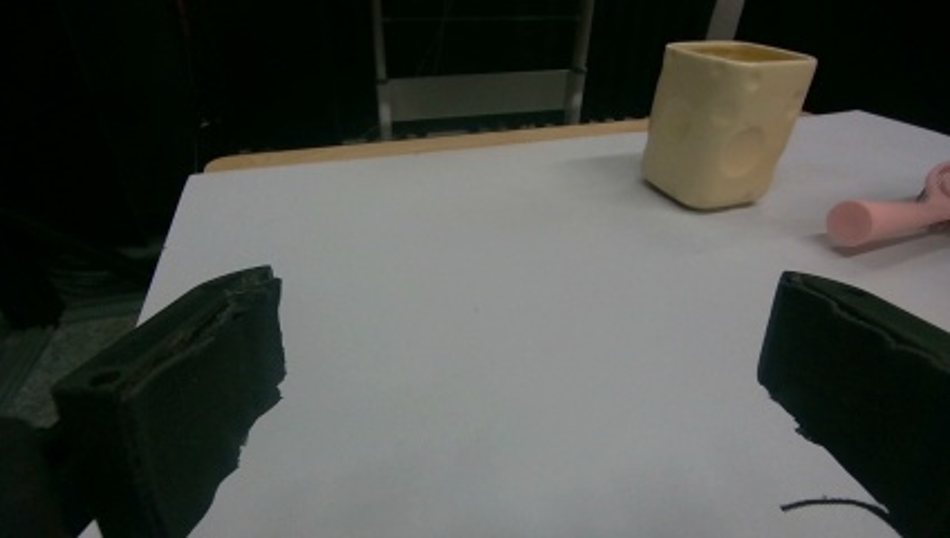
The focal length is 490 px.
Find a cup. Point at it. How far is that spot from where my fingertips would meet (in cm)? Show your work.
Where the fingertips would meet: at (519, 297), depth ~ 11.2 cm
Cup: at (733, 84), depth ~ 32.2 cm
Forward = object depth - fingertip depth = 32.2 - 11.2 = 21.0 cm
Right of the fingertips ~ 16.3 cm
Down from the fingertips ~ -13.0 cm
Straight-line distance = sqrt(forward**2 + right**2 + down**2) = sqrt(21.0**2 + 16.3**2 + (-13.0)**2) = 29.6 cm
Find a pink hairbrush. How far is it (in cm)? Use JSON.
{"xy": [865, 220], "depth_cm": 31.2}
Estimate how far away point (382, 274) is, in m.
0.295
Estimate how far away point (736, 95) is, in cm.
32.4
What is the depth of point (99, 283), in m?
1.276
